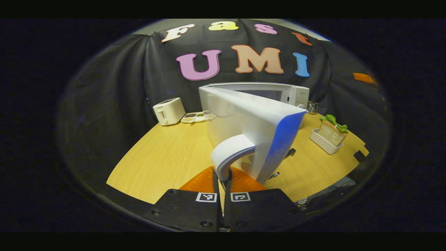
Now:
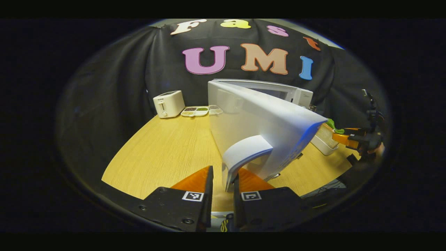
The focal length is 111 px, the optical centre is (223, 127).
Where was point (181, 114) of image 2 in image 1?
[181, 121]
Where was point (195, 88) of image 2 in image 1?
[193, 94]
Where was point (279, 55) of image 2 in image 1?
[272, 54]
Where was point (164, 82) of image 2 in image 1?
[163, 90]
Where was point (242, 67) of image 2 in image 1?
[236, 69]
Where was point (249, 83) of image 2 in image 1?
[240, 86]
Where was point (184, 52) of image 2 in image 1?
[177, 59]
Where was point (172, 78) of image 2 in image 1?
[170, 86]
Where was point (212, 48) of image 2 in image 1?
[204, 53]
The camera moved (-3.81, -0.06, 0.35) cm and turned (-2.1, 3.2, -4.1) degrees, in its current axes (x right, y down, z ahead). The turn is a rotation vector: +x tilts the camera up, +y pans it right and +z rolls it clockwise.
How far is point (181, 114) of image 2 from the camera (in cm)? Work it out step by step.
Same point in image 1: (181, 121)
Lens distortion: small
Without the rotation = (181, 121) rotated by (2.1, -3.2, 4.1) degrees = (174, 113)
Shift in x = 174 − 181 = -7 px, too small to triangulate
Depth by eye ≈ 61.8 cm
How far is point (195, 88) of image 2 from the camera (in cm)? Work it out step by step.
Same point in image 1: (193, 94)
Lens distortion: too large to triangulate
Depth by eye ≈ 70.3 cm
